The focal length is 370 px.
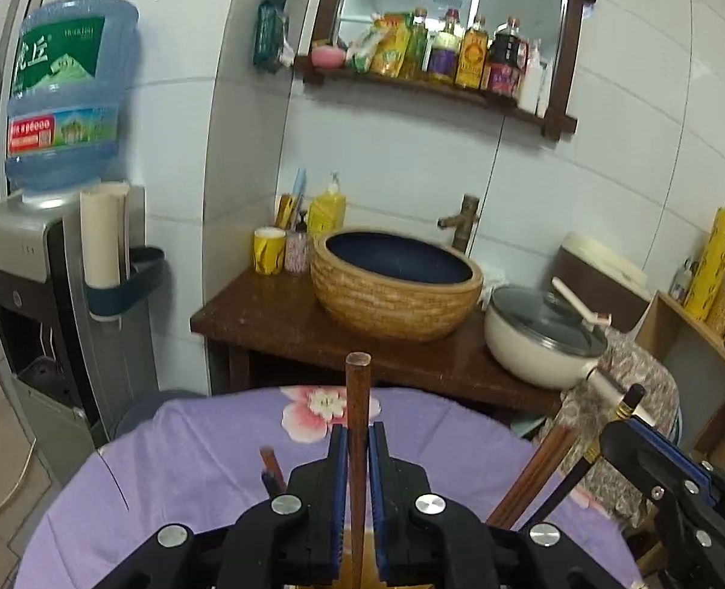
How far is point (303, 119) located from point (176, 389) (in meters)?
0.839

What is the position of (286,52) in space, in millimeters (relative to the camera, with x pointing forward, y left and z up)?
(685, 165, 548)

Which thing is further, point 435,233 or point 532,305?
point 435,233

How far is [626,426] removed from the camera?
0.104 m

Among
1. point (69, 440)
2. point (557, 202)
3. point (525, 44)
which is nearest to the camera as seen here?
point (69, 440)

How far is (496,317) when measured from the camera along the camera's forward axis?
70.7 centimetres

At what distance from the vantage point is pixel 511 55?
0.726 meters

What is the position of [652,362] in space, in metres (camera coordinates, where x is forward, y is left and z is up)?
(0.668, -0.691, -0.135)

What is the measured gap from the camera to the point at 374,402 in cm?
57.4

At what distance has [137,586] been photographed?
1.68 inches

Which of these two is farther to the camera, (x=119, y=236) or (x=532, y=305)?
(x=532, y=305)

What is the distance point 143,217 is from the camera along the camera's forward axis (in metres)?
0.712

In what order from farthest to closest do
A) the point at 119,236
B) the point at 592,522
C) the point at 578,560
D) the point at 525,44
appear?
the point at 525,44 → the point at 119,236 → the point at 592,522 → the point at 578,560

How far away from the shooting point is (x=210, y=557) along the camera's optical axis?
0.058m

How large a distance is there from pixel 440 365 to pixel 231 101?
0.696m

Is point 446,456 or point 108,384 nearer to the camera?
point 446,456

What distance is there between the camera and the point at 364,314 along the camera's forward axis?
2.309 feet

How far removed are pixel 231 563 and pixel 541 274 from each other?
1150 mm

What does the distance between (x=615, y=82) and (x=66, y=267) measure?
141.1 centimetres

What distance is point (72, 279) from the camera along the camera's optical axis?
1.699 feet

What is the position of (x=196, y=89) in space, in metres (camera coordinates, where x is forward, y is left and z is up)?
(0.591, 0.317, 0.411)

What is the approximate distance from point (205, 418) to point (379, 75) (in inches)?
33.47

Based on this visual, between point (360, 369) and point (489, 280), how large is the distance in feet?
3.239
